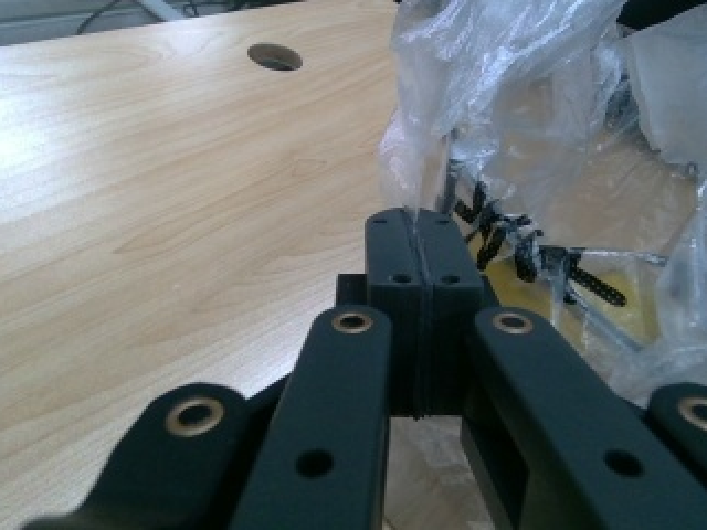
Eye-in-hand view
For this photo, is pixel (359, 387) or pixel (255, 49) closer to the camera? Tell me briefly.
Looks like pixel (359, 387).
Which has more distance from the camera: pixel (180, 65) or pixel (210, 162)? Tell me briefly.
Pixel (180, 65) is farther.
camera to pixel (78, 361) distance pls
A rough figure will do. Tell me briefly.
Roughly 0.22 meters from the viewpoint.
I need to know: is pixel (197, 398) nearer the camera than pixel (277, 208) is?
yes
Judging from the image, how far is pixel (78, 361) from pixel (255, 49)? A rough figure will do. Tell me briefly.
Estimated: 0.33 meters.
